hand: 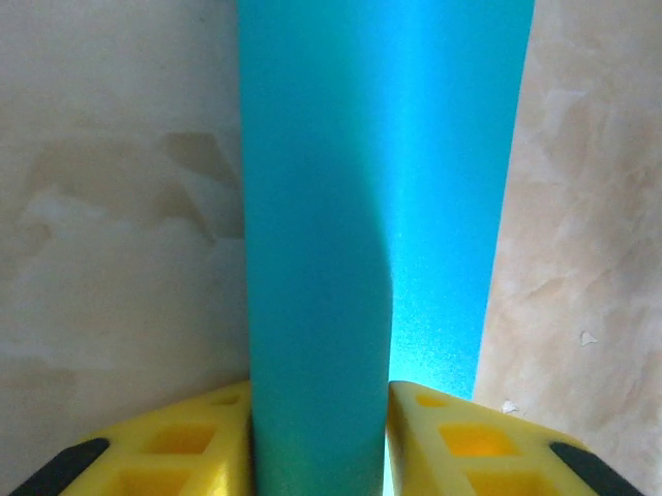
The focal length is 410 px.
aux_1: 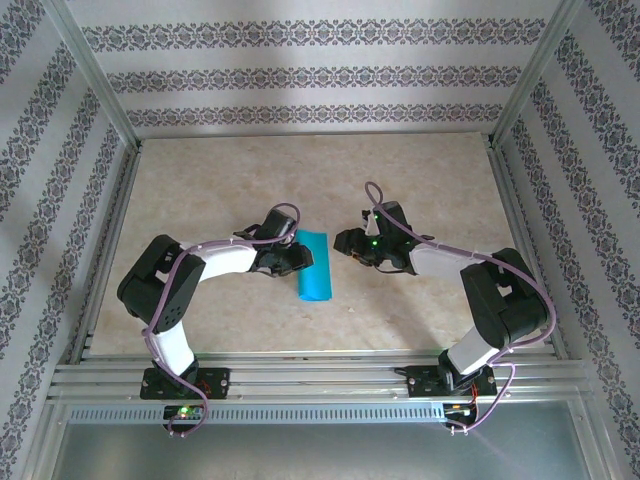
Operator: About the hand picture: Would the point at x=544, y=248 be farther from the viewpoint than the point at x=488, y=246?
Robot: yes
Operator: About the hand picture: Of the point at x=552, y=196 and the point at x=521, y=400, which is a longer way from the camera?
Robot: point at x=521, y=400
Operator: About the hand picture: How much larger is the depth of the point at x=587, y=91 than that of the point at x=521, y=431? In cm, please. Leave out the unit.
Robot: 6.4
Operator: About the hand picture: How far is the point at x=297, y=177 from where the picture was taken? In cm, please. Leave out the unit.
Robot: 6.1
